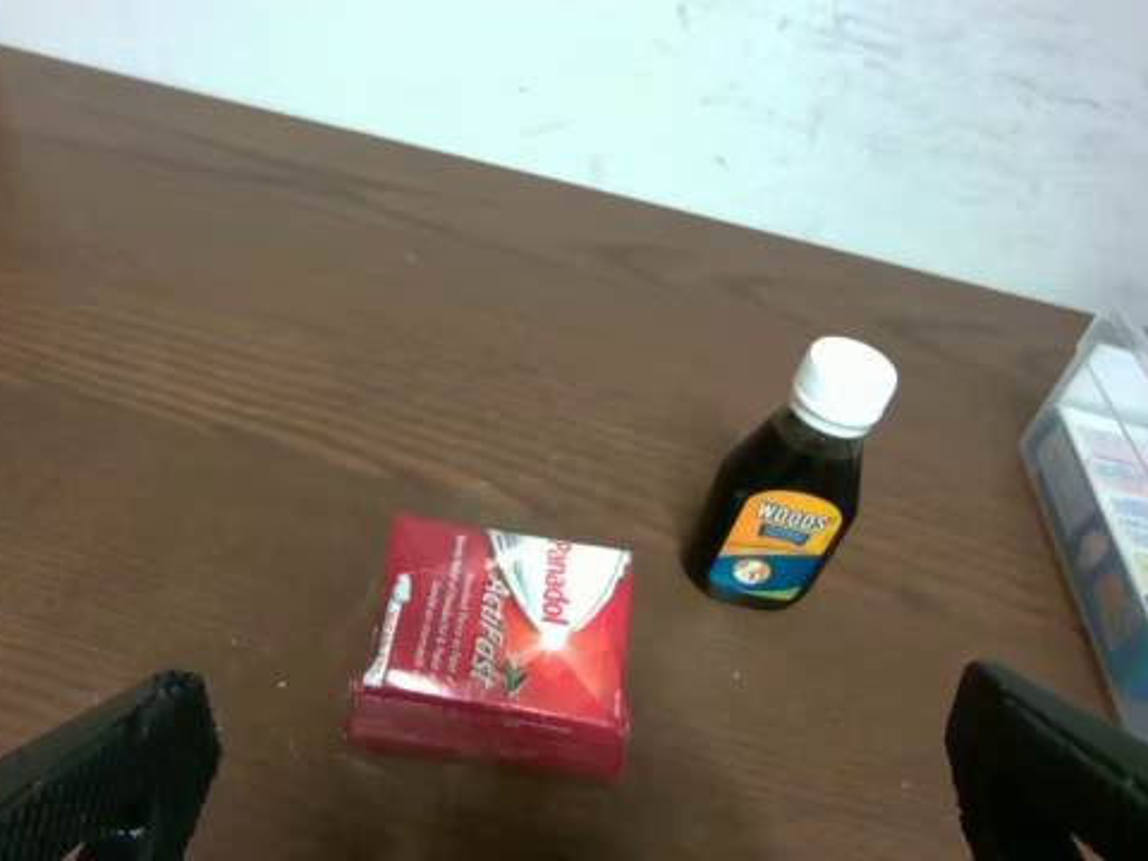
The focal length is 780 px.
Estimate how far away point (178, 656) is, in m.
0.252
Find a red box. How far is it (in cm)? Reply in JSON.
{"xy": [491, 682], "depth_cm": 23.1}
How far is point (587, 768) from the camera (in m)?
0.244
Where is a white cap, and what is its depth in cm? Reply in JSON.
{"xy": [847, 374], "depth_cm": 25.1}
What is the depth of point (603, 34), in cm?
52.9
